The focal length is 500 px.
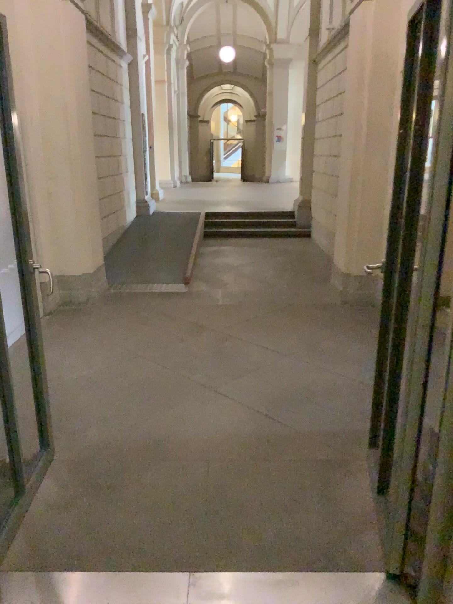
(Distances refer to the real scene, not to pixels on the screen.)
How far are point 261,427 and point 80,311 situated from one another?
258 centimetres

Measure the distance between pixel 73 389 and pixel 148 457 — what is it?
1005 mm

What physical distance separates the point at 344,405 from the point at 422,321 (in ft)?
5.53

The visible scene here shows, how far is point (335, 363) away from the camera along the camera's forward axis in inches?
149

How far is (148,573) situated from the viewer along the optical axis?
1923 mm

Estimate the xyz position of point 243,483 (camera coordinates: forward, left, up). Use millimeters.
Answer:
(2447, -85, -921)

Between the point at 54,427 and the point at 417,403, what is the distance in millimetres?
2089

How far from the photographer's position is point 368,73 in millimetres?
4977

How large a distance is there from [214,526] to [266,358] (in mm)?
1832

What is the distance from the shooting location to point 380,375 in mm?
2469

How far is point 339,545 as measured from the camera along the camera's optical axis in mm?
2064

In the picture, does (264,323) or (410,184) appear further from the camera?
(264,323)

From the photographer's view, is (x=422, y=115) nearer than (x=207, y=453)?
Yes

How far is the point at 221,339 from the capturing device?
425 centimetres

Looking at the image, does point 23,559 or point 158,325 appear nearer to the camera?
point 23,559

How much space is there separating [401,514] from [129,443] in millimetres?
1491

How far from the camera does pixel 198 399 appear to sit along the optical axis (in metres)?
3.28

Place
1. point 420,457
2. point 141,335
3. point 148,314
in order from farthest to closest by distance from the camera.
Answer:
point 148,314 → point 141,335 → point 420,457

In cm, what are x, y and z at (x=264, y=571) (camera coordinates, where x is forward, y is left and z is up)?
(194, -15, -107)

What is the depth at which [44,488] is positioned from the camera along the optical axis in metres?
2.41

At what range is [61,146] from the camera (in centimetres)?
493

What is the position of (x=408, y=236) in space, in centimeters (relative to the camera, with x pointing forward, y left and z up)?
(196, -71, 23)

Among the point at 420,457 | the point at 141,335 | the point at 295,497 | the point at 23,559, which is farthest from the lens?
the point at 141,335
